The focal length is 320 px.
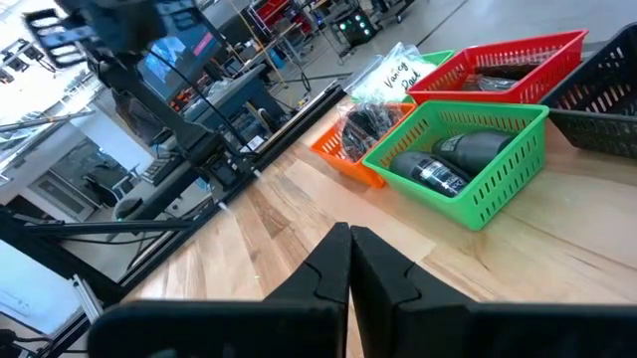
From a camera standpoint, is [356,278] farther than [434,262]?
No

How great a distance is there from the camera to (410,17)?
421.7cm

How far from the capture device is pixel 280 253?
1.471 feet

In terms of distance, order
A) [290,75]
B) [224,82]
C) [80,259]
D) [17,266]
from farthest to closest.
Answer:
[290,75]
[17,266]
[224,82]
[80,259]

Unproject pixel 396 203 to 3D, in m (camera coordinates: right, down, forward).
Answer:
(0.090, 0.027, 0.372)

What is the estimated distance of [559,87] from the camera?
26.4cm

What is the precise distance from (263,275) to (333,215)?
125mm

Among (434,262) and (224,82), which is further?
(224,82)

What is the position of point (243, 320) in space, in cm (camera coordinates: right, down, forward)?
(-0.8, 1.5, 3.5)

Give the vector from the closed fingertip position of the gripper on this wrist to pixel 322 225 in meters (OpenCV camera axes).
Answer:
(-0.005, 0.042, 0.325)

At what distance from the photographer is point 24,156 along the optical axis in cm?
431.5

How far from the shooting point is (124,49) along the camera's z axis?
0.376 meters

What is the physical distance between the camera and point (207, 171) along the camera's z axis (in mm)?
729

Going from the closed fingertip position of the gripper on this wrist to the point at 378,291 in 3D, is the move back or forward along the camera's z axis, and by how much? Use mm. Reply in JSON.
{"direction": "back", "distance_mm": 40}

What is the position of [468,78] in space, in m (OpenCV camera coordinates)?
(0.198, -0.135, 0.423)

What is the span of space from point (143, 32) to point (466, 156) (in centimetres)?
38.1

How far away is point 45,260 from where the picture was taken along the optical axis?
634 mm

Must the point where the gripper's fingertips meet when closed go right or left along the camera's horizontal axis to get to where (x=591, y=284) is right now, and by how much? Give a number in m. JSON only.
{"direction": "right", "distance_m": 0.159}

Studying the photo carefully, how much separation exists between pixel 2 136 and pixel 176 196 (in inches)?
190.58

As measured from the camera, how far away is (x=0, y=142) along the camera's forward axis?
13.691ft

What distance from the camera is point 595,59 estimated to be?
26.7cm

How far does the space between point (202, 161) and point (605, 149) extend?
66.5 centimetres

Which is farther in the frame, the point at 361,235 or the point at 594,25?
the point at 594,25

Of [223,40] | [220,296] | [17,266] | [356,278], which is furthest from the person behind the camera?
[17,266]

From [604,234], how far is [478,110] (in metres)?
0.151

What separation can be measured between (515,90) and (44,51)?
1.562 feet

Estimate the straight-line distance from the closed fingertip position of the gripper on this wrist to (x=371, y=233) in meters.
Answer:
0.015
